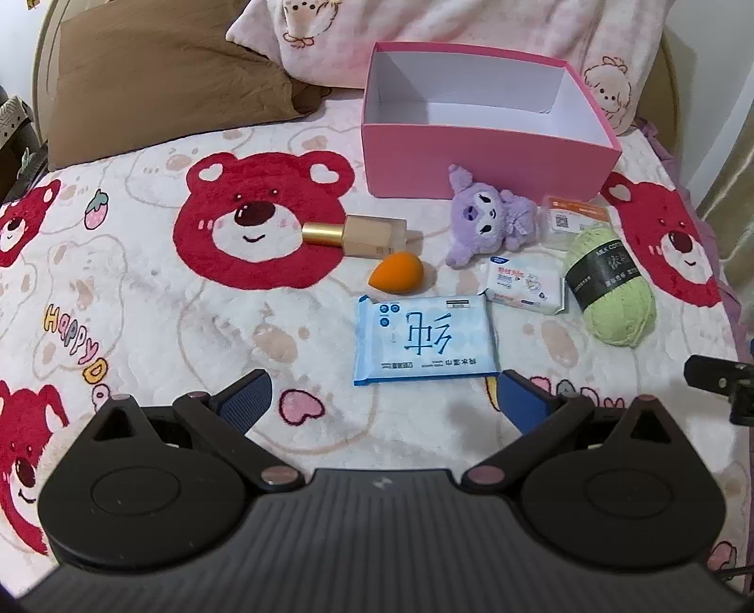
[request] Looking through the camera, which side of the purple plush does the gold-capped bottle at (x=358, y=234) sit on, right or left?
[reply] left
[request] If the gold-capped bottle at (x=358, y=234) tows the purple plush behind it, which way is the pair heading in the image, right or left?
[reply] left
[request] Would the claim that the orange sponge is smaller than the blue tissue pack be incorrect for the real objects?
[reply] no
